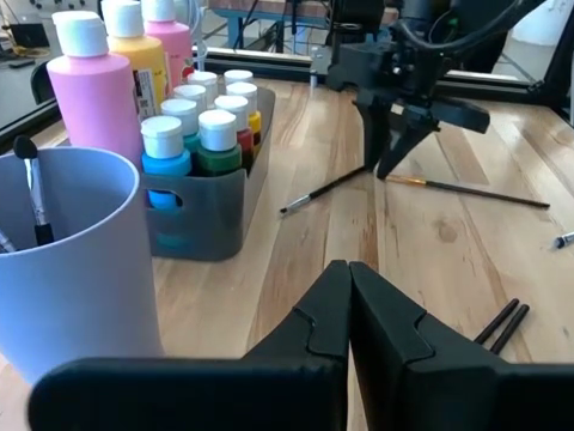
Depth order question: does the surface at (x=547, y=236) come after the surface at (x=81, y=151) going away from the camera? Reply YES or NO.

YES.

Which is further off, the surface at (x=179, y=56) or the surface at (x=54, y=337)? Tell me briefly.

The surface at (x=179, y=56), by depth.

What's the camera depth reading for the surface at (x=289, y=346)? (in inches) Tell me briefly.

Close to 2.4 inches.

Depth estimate for the surface at (x=269, y=182), please. (in inches) Answer in a sentence.

It's 16.3 inches away.

